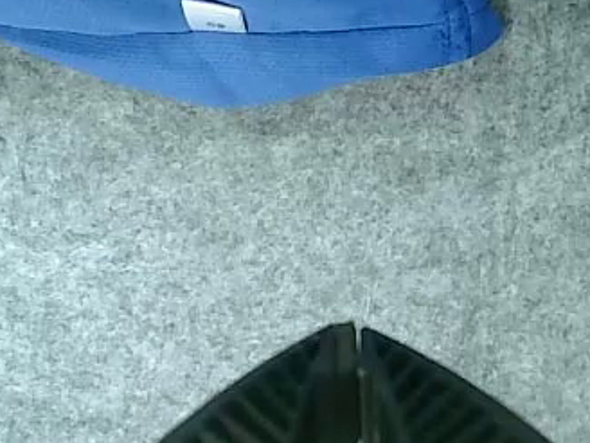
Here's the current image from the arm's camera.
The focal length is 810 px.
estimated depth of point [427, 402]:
4.5 in.
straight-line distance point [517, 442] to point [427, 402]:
0.7 in.
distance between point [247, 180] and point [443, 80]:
2.5 in.
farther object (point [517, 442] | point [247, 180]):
Point [247, 180].
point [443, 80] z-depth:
8.7 in.
